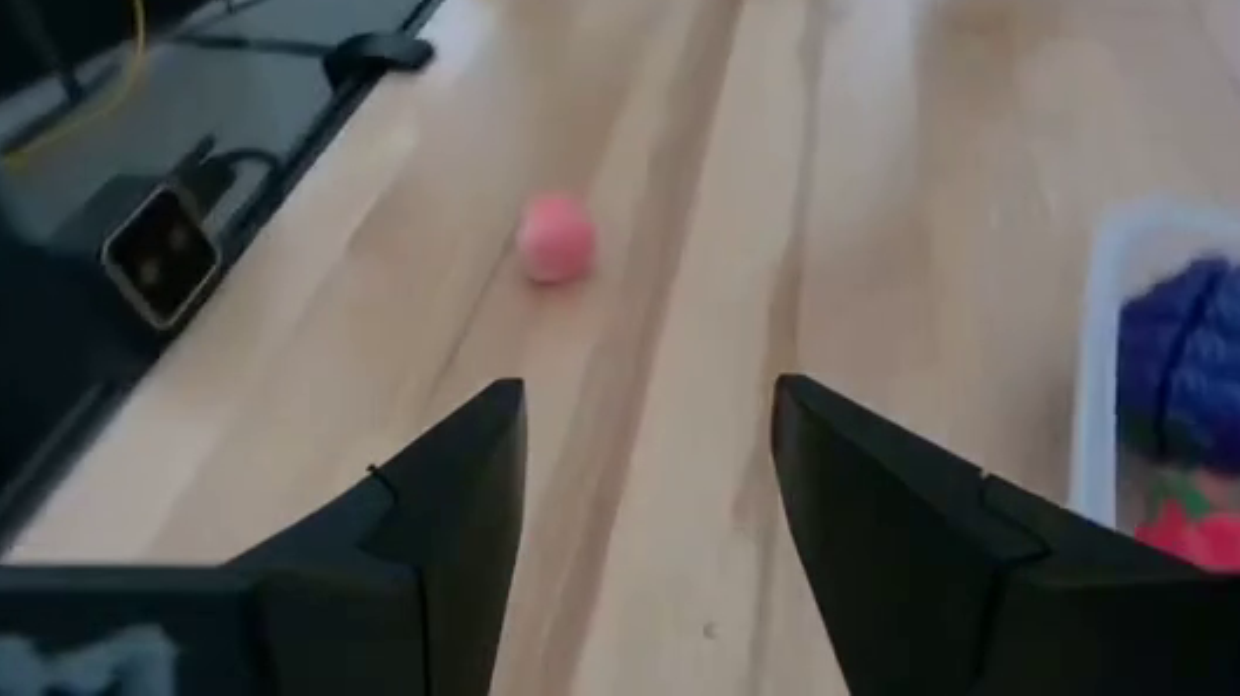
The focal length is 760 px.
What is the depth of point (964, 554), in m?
0.06
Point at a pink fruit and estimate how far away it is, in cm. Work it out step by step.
Location: (554, 237)
Opposite edges: (556, 193), (556, 287)
Size in the image = 287 - 193 = 94 px
Physical size ≈ 3.6 cm
Distance from the camera = focal length · physical size / size in the image = 760 · 3.6 / 94 = 29.1 cm
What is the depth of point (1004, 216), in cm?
30.3
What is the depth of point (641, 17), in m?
0.44
